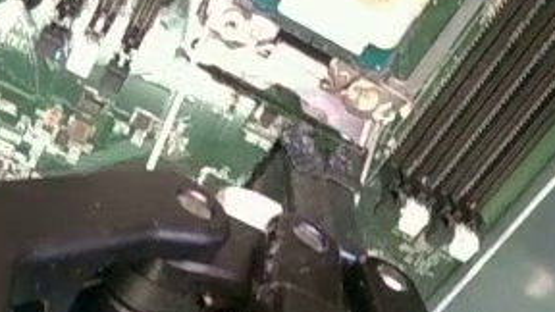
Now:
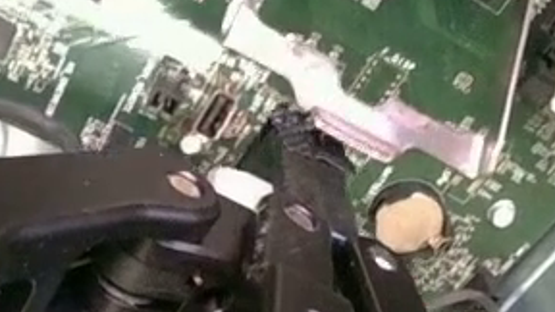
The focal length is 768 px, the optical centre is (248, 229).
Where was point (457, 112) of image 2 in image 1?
hidden
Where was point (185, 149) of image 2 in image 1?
hidden
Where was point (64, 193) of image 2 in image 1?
on the gripper
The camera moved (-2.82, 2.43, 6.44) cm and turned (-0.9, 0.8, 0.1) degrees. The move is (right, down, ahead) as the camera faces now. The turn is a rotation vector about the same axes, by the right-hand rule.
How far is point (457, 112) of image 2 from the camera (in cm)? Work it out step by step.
Match in image 1: hidden, so can't triangulate
Depth: about 20.2 cm
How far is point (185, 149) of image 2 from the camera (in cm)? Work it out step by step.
Match in image 1: hidden, so can't triangulate
Depth: about 20.3 cm
